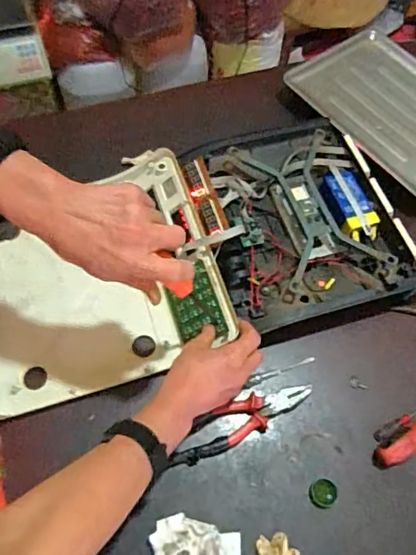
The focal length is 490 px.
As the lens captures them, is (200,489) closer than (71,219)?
No

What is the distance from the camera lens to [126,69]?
1.340m

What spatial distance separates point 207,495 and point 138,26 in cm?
113.1

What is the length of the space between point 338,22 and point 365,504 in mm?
1418

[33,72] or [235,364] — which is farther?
[33,72]

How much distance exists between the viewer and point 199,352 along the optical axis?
574 millimetres

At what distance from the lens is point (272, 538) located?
57.2 centimetres

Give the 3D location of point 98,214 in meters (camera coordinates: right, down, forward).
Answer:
(-0.096, -0.055, 0.421)

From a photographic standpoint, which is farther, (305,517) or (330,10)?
(330,10)

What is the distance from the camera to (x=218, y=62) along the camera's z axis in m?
1.470

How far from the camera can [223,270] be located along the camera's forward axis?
696 millimetres

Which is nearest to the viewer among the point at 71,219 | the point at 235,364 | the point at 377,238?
the point at 71,219

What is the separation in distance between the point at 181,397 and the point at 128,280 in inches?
6.56

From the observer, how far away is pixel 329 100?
84.6cm

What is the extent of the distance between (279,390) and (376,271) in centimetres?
23.2

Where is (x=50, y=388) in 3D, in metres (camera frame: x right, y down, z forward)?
(-0.207, 0.146, 0.636)

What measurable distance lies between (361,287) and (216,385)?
0.874ft

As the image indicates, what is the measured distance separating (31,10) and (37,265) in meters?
0.995

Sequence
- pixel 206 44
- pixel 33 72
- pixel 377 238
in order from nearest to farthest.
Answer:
1. pixel 377 238
2. pixel 33 72
3. pixel 206 44

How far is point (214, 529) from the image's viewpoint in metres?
0.576

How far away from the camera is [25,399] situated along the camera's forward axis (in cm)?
62.4

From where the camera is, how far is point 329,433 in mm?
640

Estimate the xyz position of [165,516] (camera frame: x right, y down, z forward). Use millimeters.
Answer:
(-50, 283, 582)
